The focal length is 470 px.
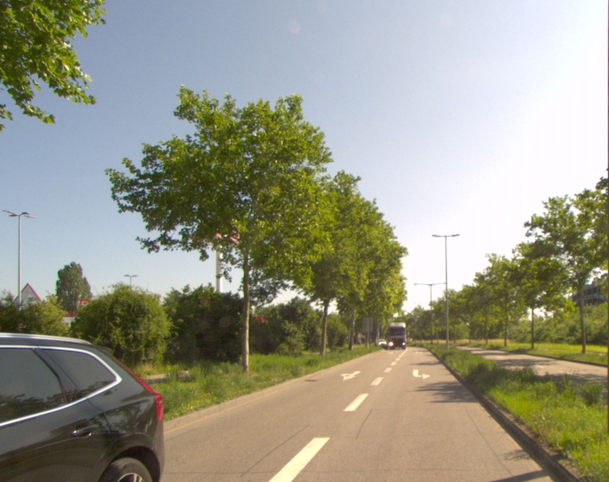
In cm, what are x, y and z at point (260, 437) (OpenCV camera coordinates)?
(-75, 340, 812)

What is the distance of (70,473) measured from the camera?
120 inches

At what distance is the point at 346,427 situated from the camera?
27.9 feet

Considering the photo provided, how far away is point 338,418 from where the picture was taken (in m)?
9.72

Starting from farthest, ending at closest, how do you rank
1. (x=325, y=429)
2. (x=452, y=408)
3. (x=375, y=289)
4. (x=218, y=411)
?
(x=375, y=289)
(x=218, y=411)
(x=452, y=408)
(x=325, y=429)

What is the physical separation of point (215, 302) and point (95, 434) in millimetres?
29757

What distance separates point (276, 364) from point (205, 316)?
11371mm

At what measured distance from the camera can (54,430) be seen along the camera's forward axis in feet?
10.5

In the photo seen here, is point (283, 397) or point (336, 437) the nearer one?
point (336, 437)

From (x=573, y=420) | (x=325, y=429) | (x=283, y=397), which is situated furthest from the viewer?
(x=283, y=397)

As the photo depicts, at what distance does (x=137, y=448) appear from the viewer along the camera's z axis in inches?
146

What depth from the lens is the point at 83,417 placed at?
348cm

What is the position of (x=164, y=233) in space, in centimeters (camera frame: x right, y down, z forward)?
(-401, -10, 1602)

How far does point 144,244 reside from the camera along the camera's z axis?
17.9m

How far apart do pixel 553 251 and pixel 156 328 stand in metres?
25.0

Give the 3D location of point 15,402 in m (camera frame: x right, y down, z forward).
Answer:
(-1.82, 1.07, 3.38)

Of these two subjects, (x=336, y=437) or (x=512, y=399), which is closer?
(x=336, y=437)

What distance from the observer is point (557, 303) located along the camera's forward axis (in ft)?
138

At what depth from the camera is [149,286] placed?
81.0 feet

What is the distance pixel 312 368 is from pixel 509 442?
1703 cm

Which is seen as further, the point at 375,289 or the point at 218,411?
the point at 375,289

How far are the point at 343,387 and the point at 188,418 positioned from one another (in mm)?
7331

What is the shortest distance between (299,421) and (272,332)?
32.7 m
